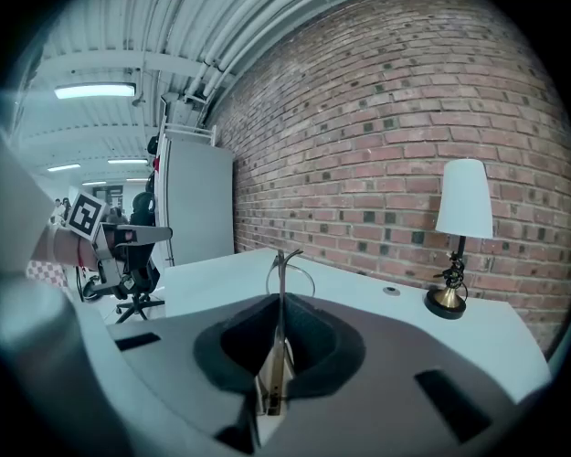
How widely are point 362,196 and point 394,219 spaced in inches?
5.67

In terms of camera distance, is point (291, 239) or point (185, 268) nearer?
point (185, 268)

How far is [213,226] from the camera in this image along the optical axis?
0.96 metres

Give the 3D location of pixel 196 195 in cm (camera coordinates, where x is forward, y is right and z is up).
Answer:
(85.0, -61.8, 23.3)

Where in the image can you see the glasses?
[280, 269]

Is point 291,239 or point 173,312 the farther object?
point 291,239

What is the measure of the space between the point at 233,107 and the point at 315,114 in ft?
3.70

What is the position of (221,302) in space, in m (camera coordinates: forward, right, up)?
(0.334, -0.176, -0.204)

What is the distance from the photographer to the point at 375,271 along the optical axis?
463mm

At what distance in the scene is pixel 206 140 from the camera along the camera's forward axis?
1312 millimetres

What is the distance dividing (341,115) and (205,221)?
40.59 inches

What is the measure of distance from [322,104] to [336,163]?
0.32 metres

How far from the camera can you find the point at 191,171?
79.6 cm

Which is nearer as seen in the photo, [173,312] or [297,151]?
[173,312]

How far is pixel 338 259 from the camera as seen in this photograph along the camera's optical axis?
1.864ft

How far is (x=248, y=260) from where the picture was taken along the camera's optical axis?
66.6 centimetres

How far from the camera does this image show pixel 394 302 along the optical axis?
30.7cm

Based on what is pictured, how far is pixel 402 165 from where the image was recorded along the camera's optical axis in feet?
1.19
